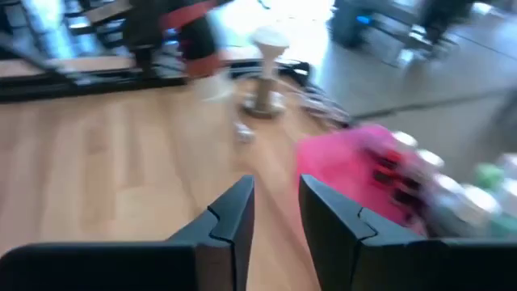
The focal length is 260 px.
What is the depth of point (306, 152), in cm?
42.7
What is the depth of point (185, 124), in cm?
52.0
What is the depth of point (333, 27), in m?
3.521
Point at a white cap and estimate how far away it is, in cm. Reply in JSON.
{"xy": [478, 206], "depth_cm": 22.5}
